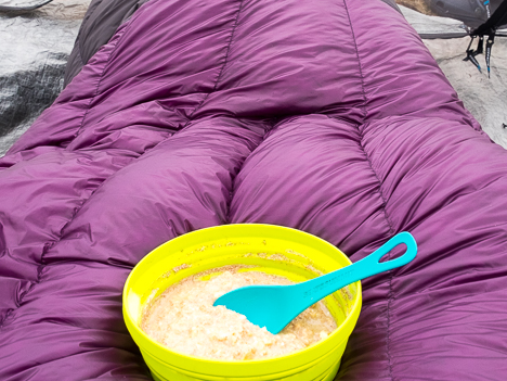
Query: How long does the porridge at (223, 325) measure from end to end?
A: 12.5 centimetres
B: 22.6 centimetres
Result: A: 12.5 centimetres
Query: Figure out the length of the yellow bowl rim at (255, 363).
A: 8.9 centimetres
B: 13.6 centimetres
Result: B: 13.6 centimetres
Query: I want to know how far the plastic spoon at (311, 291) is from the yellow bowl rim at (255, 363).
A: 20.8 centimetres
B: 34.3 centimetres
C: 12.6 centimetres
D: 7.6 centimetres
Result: D: 7.6 centimetres
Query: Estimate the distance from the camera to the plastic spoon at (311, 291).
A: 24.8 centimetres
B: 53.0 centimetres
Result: B: 53.0 centimetres
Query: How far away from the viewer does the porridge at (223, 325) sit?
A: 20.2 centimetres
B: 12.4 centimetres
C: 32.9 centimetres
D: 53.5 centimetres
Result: D: 53.5 centimetres
